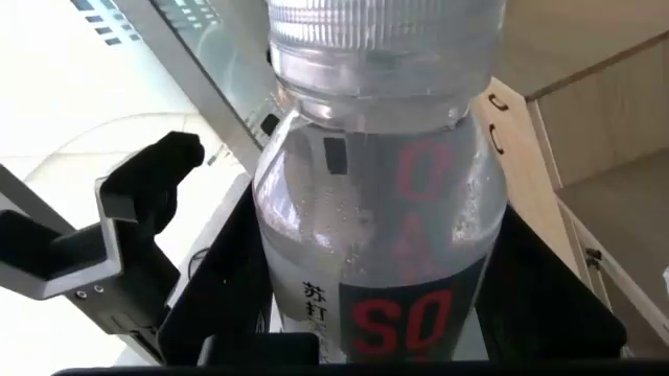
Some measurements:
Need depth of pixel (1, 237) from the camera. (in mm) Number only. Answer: 296
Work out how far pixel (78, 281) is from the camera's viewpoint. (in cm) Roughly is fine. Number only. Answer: 29
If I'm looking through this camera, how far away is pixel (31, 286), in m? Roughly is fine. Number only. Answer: 0.30
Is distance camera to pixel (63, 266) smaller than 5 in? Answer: no
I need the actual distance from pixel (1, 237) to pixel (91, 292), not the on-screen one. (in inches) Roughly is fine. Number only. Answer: 4
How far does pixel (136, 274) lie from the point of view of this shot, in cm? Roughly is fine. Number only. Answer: 27
